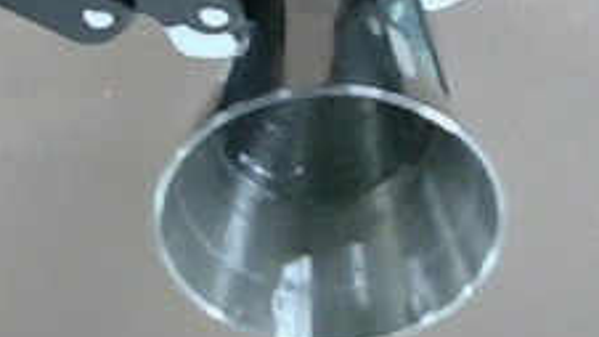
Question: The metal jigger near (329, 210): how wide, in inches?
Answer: Roughly 1.7 in.

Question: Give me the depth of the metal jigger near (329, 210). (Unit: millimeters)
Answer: Roughly 191 mm.

